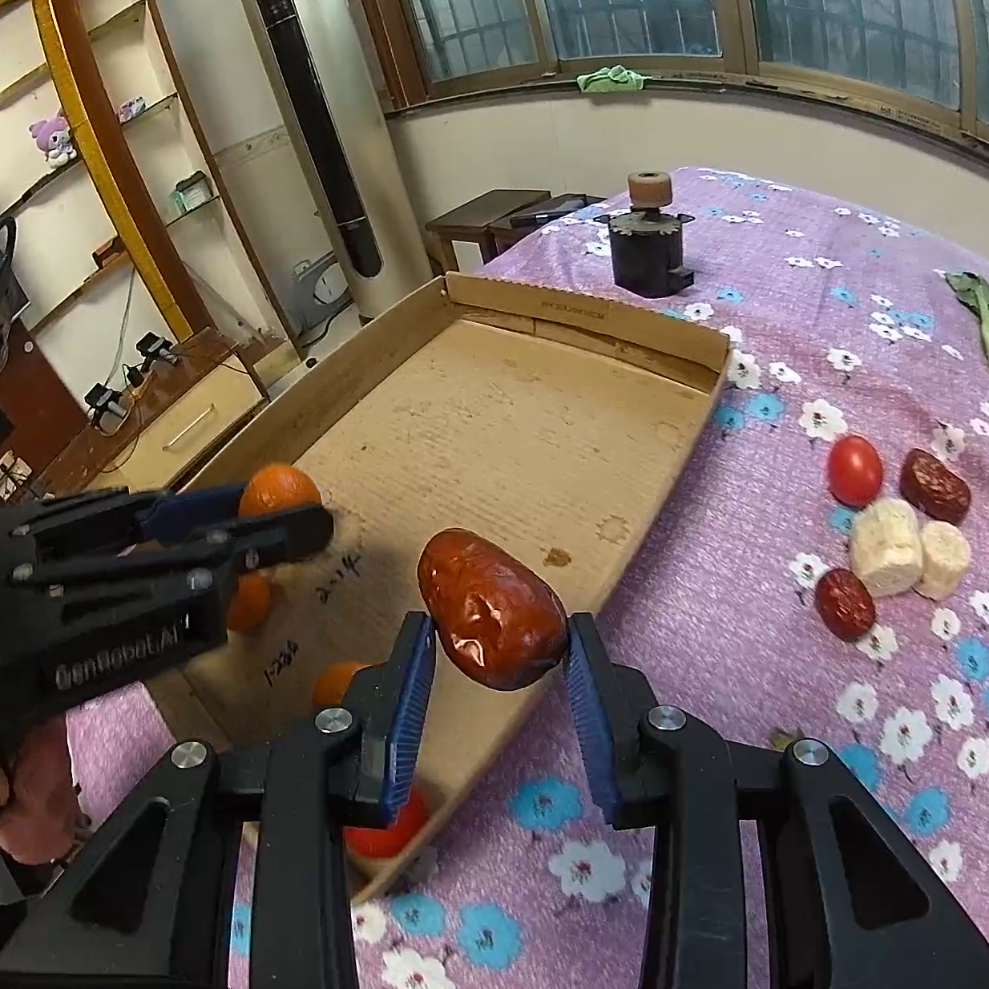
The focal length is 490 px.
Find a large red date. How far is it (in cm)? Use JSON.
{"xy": [491, 609], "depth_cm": 10.4}
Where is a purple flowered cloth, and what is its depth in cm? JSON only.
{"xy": [884, 749], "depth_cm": 12.4}
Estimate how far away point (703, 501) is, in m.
0.22
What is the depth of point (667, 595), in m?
0.19
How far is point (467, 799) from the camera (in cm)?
15.4
